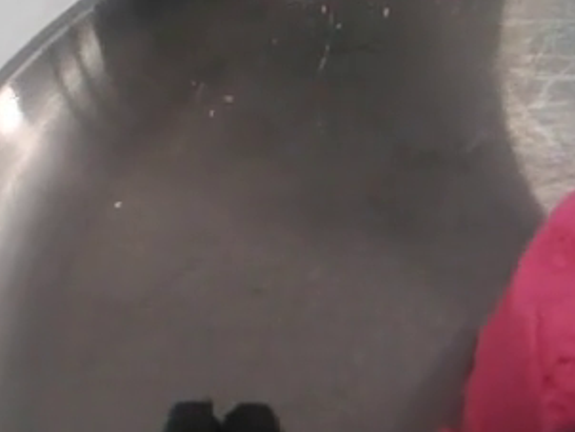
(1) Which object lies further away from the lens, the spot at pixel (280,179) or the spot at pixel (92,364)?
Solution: The spot at pixel (280,179)
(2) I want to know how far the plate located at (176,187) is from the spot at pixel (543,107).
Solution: ~0.08 metres
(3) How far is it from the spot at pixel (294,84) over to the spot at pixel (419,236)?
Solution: ~0.05 metres
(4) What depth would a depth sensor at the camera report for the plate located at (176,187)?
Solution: ~0.19 metres
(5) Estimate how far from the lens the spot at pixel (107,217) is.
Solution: ~0.19 metres
